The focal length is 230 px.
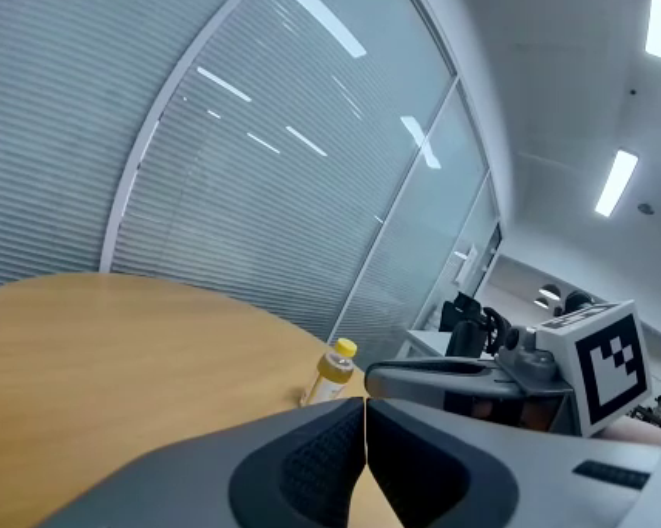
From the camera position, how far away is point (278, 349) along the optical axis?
2.003 ft

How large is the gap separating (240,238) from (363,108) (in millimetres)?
737

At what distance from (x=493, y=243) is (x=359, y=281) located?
3.249 m

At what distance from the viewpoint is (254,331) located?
2.139 feet

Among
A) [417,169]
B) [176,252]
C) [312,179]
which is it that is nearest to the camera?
[176,252]

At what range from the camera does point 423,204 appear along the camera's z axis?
1442mm

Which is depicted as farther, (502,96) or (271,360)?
(502,96)

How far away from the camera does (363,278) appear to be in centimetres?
133.7

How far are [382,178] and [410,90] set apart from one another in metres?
0.490

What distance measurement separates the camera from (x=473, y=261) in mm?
2606

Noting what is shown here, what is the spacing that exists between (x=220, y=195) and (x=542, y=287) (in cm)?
461.2

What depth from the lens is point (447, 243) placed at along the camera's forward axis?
1.894 metres

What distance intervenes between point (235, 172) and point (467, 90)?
1574 mm

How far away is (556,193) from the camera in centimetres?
238.0

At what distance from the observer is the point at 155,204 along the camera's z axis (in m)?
0.621

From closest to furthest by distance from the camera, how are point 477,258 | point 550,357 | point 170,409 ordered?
1. point 550,357
2. point 170,409
3. point 477,258

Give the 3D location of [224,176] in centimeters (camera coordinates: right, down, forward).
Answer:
(-34.2, -28.1, 72.0)

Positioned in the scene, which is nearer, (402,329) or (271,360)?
(271,360)

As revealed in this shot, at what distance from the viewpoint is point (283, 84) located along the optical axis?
701 millimetres

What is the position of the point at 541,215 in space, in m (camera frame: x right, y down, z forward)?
(3.450, -0.912, 2.944)

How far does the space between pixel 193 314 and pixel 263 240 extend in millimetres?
386

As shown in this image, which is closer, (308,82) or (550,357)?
(550,357)

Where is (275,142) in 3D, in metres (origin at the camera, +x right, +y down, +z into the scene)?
(-0.196, -0.420, 0.775)
